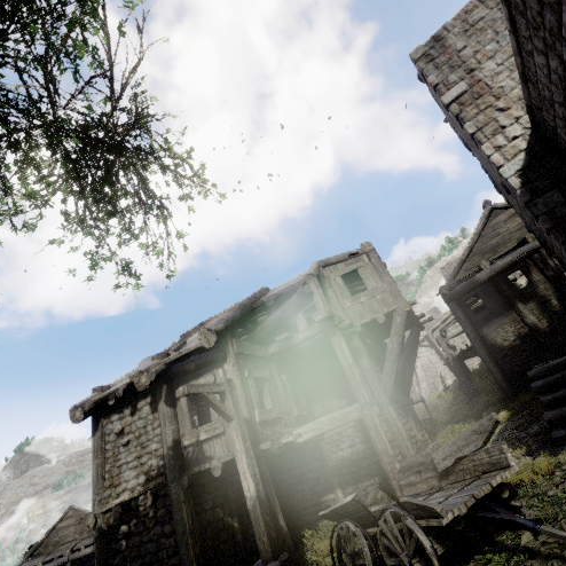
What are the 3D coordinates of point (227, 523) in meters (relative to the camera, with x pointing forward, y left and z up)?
(10.30, 1.52, -6.61)

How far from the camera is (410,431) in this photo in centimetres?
1351

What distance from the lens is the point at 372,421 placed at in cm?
1039

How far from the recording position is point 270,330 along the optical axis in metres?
12.5

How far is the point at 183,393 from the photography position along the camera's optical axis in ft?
24.3

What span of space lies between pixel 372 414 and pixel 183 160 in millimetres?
9344

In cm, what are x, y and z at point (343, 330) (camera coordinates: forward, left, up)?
(1257, -207, -163)

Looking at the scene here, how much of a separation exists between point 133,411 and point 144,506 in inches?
98.6

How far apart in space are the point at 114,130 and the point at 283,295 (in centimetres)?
1239

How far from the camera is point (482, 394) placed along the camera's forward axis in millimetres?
21516

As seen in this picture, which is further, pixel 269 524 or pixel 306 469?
pixel 306 469

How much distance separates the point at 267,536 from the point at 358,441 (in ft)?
19.9

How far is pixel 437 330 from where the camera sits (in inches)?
1138

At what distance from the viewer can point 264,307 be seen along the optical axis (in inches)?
609

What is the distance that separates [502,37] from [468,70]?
108cm

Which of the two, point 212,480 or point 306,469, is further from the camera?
point 306,469

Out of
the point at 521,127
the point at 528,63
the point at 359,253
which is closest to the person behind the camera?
the point at 528,63

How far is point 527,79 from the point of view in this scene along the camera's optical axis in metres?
7.19

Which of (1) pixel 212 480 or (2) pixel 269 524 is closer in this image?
(2) pixel 269 524

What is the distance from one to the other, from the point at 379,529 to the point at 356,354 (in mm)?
8345

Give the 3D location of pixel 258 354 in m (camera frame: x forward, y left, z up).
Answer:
(11.63, 0.77, -2.26)

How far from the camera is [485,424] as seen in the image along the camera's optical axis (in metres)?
5.58

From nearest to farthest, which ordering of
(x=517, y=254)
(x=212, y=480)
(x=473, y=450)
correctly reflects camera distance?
(x=473, y=450) → (x=212, y=480) → (x=517, y=254)
